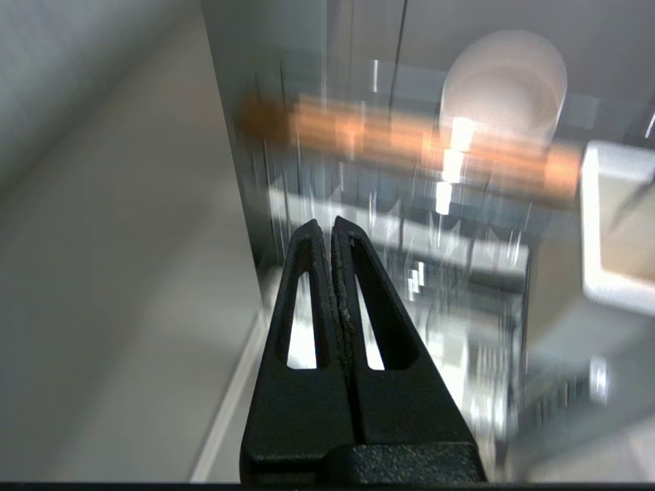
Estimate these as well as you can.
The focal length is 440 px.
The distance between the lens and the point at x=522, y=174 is 0.449m.
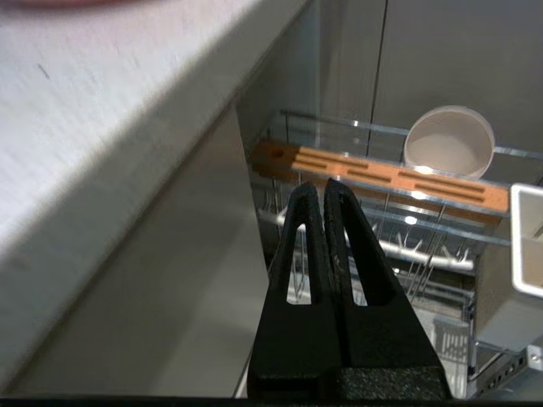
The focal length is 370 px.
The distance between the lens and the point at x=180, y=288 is 0.281m.
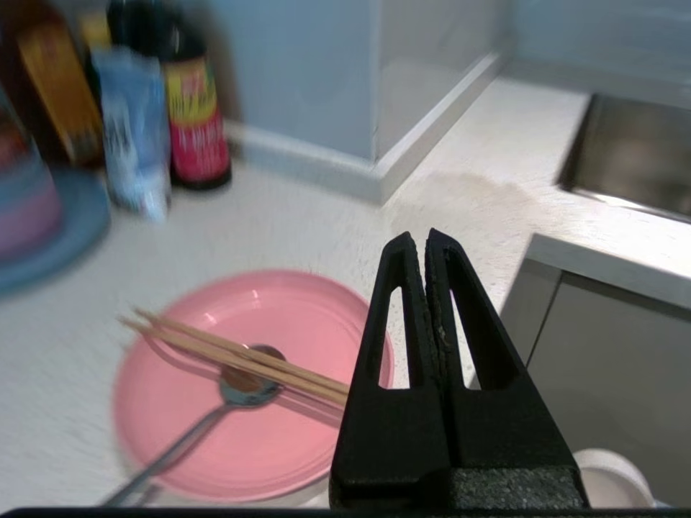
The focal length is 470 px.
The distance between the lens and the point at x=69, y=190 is 0.514m.
